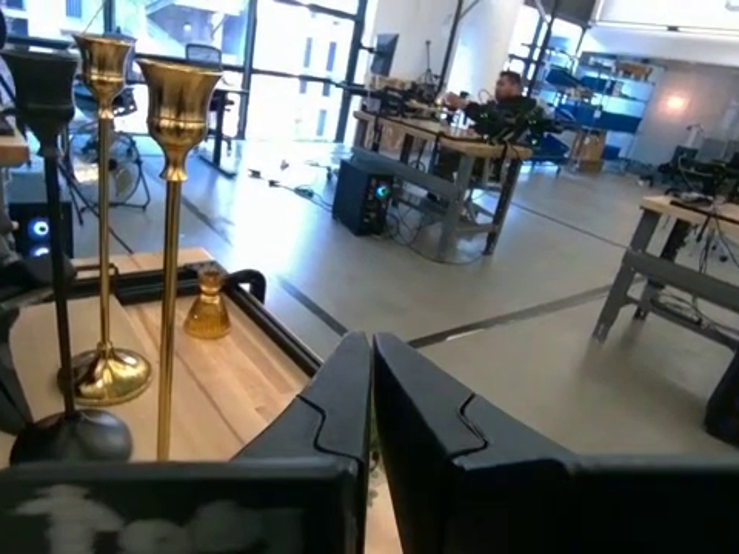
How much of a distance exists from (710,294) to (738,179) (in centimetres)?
61.4

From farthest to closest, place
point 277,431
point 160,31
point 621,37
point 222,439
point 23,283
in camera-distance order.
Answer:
1. point 621,37
2. point 160,31
3. point 222,439
4. point 23,283
5. point 277,431

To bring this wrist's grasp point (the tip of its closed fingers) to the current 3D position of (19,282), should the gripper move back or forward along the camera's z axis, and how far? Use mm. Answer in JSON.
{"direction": "forward", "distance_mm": 222}

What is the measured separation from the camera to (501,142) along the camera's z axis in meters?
3.54

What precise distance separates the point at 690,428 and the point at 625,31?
4243mm

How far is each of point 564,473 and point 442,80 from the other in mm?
4588

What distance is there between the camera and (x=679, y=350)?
9.850ft

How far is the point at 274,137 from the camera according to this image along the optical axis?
523.9 cm

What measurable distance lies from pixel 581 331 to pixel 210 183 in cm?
320.2

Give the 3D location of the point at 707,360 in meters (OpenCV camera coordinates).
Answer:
(1.895, 0.472, 2.941)

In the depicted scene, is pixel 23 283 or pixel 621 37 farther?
pixel 621 37

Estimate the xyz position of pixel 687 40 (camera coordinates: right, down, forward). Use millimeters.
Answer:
(2943, -2196, 4812)

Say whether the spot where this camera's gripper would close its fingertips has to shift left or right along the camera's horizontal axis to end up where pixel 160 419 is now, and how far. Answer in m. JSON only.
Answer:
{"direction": "left", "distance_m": 0.111}

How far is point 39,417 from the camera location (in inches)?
12.64

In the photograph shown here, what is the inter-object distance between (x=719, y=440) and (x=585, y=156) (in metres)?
3.86

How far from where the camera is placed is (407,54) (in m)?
4.48

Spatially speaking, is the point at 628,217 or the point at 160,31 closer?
the point at 160,31

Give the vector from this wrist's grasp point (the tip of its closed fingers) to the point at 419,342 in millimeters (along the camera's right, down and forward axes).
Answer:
(243, 310, 2441)

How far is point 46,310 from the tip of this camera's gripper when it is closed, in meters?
0.44

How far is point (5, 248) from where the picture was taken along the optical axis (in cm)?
28.9

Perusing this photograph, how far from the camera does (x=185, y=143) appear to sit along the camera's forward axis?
18.4 cm

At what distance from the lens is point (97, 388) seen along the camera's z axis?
0.34m

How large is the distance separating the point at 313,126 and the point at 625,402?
403.2 centimetres

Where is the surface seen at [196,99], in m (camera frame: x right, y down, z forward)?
(-0.063, -0.065, 0.178)

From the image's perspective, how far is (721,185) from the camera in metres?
2.68

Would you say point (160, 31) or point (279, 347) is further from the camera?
point (160, 31)

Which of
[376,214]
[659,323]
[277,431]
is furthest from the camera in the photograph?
[376,214]
